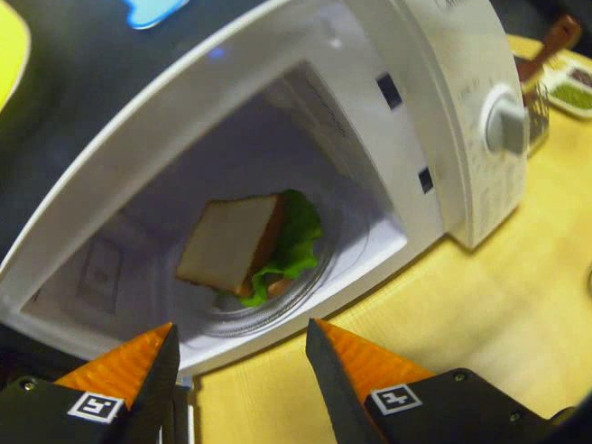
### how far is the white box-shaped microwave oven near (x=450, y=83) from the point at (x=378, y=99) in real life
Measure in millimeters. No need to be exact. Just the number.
44

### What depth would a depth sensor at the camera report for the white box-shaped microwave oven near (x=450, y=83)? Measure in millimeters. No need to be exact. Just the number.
121

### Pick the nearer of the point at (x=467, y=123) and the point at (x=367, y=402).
point at (x=367, y=402)

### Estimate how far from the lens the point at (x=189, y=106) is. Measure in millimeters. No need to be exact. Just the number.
108

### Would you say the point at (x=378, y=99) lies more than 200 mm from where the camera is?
nope

